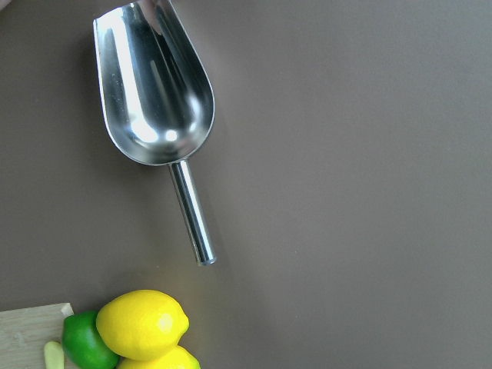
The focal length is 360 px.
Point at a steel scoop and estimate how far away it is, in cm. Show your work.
Pixel: (154, 84)
Opposite edges: (113, 141), (211, 126)
Apparent size = sqrt((211 - 113)^2 + (141 - 126)^2) = 99 px
True size: about 8.6 cm
Distance from the camera = focal length * true size / apparent size = 360 * 8.6 / 99 = 31.3 cm
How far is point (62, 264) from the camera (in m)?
0.39
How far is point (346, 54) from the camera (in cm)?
32.0
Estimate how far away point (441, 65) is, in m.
0.32
